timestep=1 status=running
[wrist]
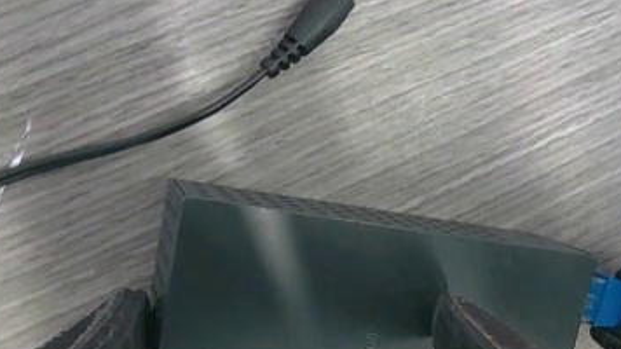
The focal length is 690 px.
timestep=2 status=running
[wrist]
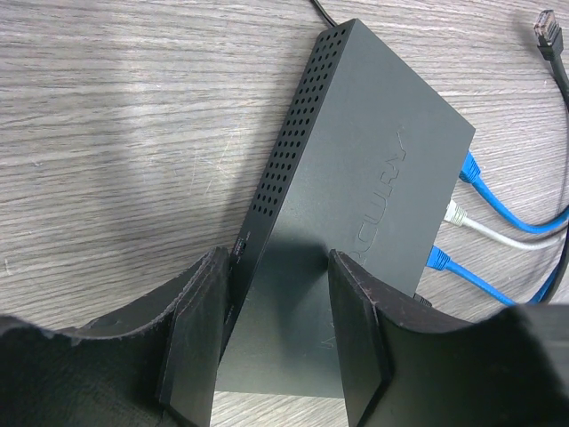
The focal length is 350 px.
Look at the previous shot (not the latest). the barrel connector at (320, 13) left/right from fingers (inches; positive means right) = 0.2
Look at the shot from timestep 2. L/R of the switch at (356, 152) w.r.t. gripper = right
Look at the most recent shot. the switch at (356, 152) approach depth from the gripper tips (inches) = 1.3
